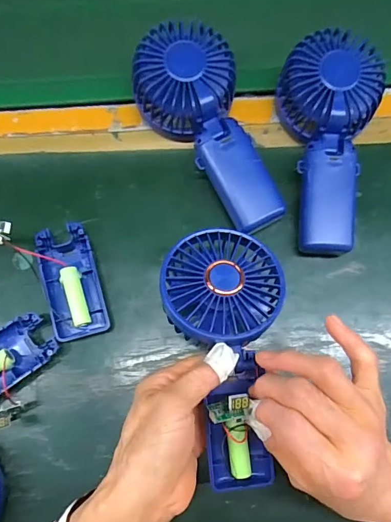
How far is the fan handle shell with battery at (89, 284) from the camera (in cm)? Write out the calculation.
Edges: (48, 229), (76, 340)
Actual size ~ 9.5 cm
Apparent size = sqrt((76 - 48)**2 + (340 - 229)**2) = 114 px
Focal length ~ 400 px
Distance = focal length * actual size / apparent size = 400 * 9.5 / 114 = 33.3 cm
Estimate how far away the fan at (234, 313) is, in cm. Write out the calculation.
Edges: (222, 228), (222, 491)
Actual size ~ 17.7 cm
Apparent size = 491 - 228 = 263 px
Distance = focal length * actual size / apparent size = 400 * 17.7 / 263 = 26.9 cm
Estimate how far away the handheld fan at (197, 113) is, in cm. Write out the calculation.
Edges: (168, 21), (242, 232)
Actual size ~ 18.6 cm
Apparent size = sqrt((242 - 168)**2 + (232 - 21)**2) = 224 px
Distance = focal length * actual size / apparent size = 400 * 18.6 / 224 = 33.2 cm
